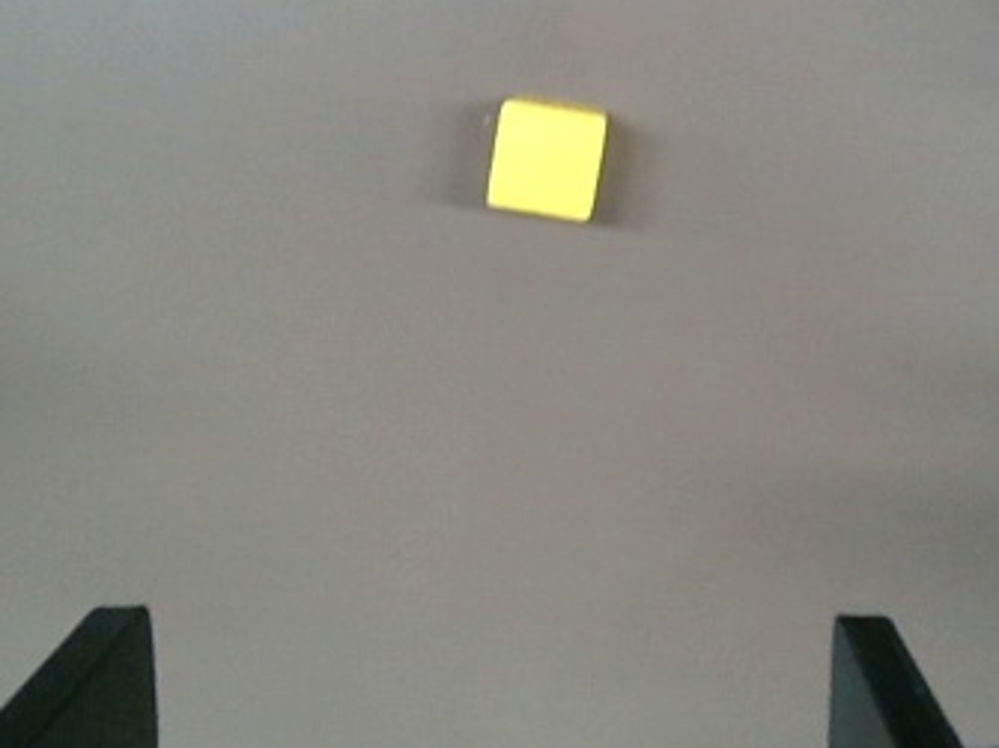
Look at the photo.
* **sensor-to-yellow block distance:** 547 mm
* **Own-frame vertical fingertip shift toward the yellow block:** Up
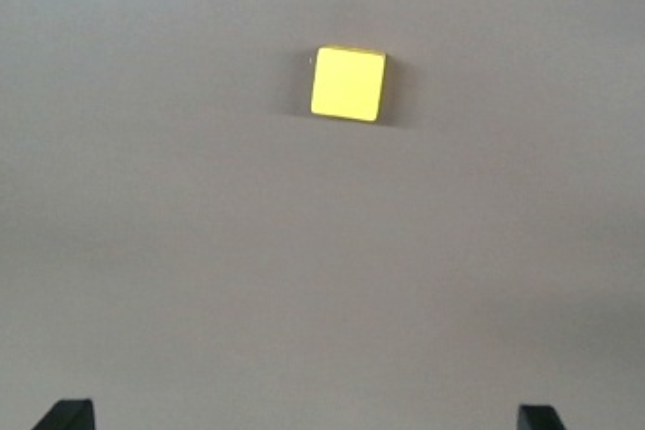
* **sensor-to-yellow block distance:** 540 mm
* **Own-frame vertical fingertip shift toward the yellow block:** Up
